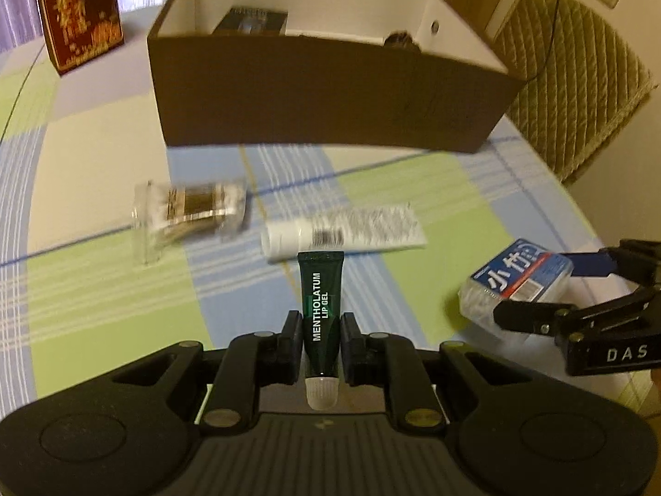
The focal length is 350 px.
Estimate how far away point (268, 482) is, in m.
0.044
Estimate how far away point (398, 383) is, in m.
0.074
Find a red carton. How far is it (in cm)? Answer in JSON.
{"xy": [79, 9], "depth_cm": 25.0}
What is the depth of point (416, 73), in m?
0.248
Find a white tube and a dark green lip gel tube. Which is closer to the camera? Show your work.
White tube: at (344, 231), depth ≈ 24.8 cm
Dark green lip gel tube: at (321, 301), depth ≈ 12.7 cm
Compare the depths: 12.7 < 24.8
Closer: dark green lip gel tube
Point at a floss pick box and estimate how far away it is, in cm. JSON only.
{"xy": [517, 279], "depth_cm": 19.0}
